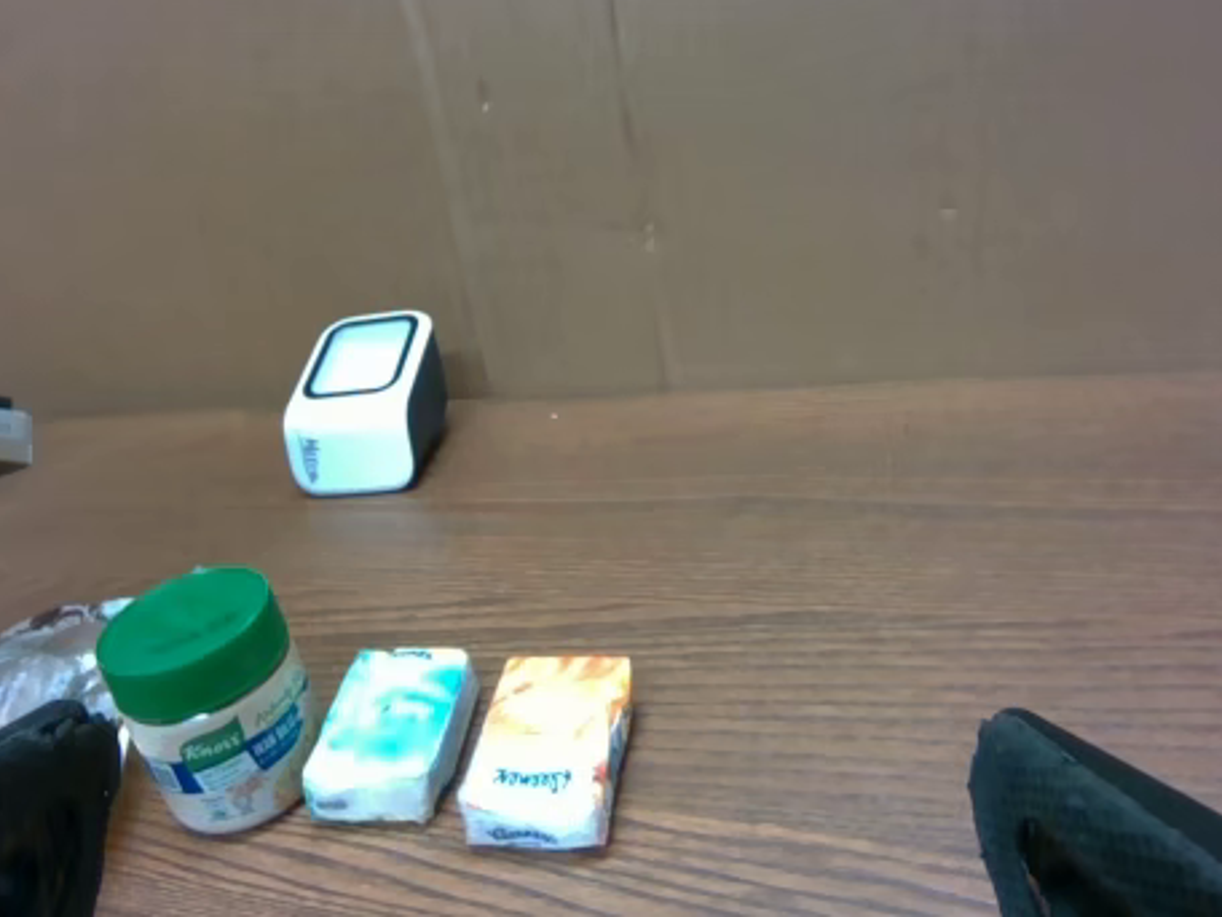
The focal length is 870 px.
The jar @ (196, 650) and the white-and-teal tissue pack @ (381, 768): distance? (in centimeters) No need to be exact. I'd say 8 cm.
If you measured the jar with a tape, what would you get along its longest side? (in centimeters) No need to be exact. Around 10 cm long.
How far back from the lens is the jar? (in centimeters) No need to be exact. The depth is 31 cm.
